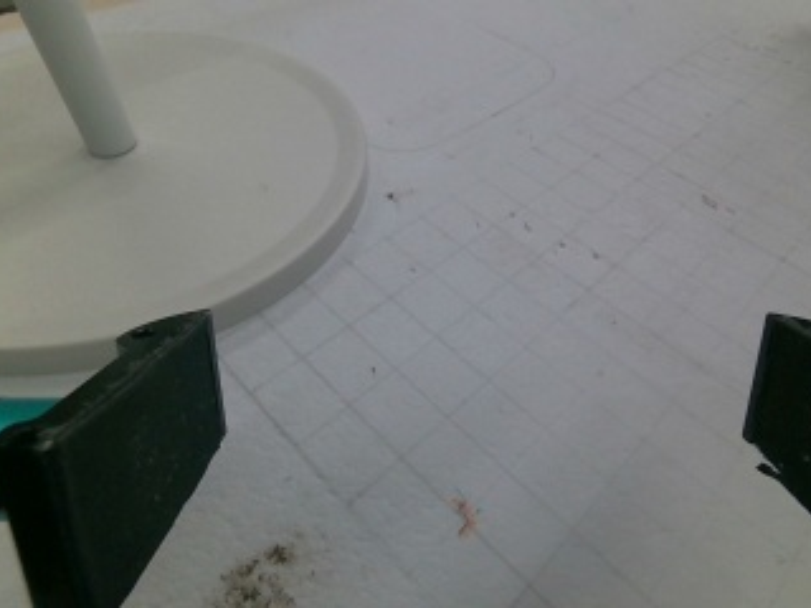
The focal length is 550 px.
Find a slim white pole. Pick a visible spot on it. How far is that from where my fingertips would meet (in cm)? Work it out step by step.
Where the fingertips would meet: pixel (475, 339), depth ≈ 11.4 cm
Slim white pole: pixel (87, 95), depth ≈ 20.2 cm
Forward = object depth - fingertip depth = 20.2 - 11.4 = 8.8 cm
Right of the fingertips ≈ -13.6 cm
Down from the fingertips ≈ -8.5 cm
Total distance = √(forward² + right² + down²) = √(8.8² + (-13.6)² + (-8.5)²) = 18.3 cm
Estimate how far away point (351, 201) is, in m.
0.218
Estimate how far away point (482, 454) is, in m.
0.163
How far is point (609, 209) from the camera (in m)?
0.244
